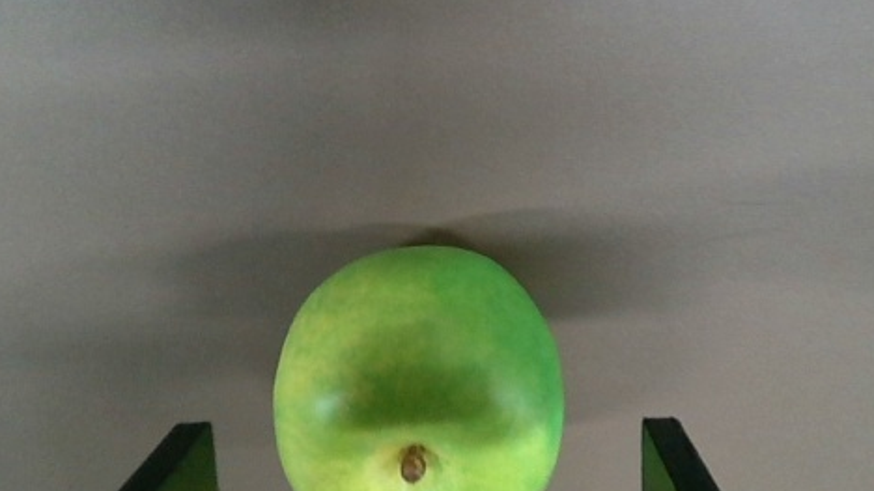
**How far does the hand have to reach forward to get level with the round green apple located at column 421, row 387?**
1.1cm

